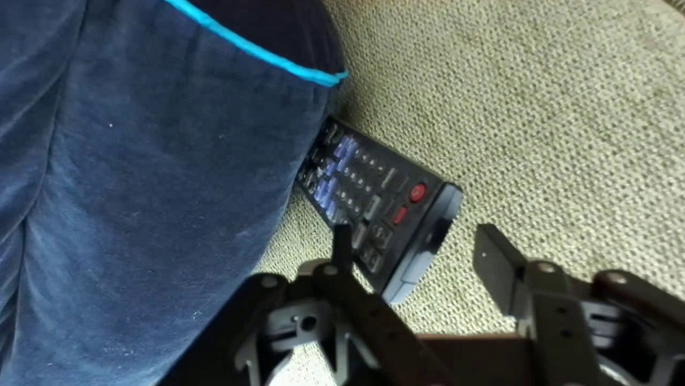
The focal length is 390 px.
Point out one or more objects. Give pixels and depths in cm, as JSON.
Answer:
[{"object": "black cushion", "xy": [161, 188], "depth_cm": 19.2}, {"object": "remote", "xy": [369, 199], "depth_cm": 18.2}]

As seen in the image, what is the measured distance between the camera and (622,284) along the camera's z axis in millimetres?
113

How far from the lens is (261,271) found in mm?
305

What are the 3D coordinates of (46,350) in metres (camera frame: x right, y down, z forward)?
(-0.188, 0.098, 0.248)

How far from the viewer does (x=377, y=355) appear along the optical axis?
0.267 ft

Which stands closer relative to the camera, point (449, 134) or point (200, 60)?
point (200, 60)

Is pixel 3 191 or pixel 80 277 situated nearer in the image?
pixel 3 191

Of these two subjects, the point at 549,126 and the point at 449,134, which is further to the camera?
the point at 449,134

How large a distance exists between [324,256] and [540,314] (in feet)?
0.587

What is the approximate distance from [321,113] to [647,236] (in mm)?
158

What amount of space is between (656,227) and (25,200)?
0.284 m

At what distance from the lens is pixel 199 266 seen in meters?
0.230

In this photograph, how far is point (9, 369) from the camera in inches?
10.12

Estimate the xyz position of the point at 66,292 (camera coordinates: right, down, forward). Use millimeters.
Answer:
(-160, 56, 226)

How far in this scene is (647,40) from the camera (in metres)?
0.185

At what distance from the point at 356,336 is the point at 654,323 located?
7.7 cm

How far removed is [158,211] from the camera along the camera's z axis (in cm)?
20.0

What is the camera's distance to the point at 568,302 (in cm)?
9.9
